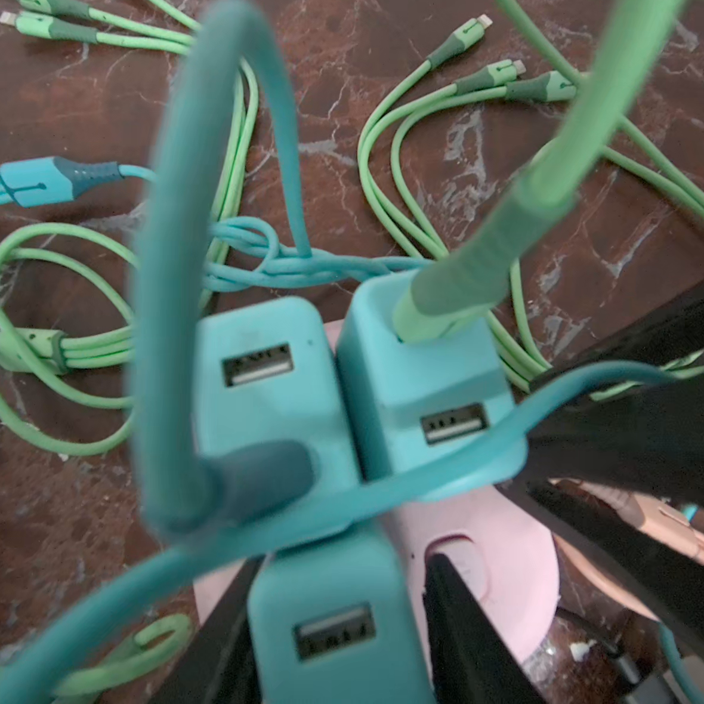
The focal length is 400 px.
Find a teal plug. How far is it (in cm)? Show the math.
Position in the image: (323, 588)
Opposite edges: (254, 651), (412, 613)
Size in the image = √((412 - 254)² + (651 - 613)²) = 163 px
True size ≈ 2.5 cm
Distance = focal length × true size / size in the image = 400 × 2.5 / 163 = 6.1 cm
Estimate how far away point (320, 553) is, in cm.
6.6
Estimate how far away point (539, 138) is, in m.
0.180
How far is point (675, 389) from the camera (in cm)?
6.2
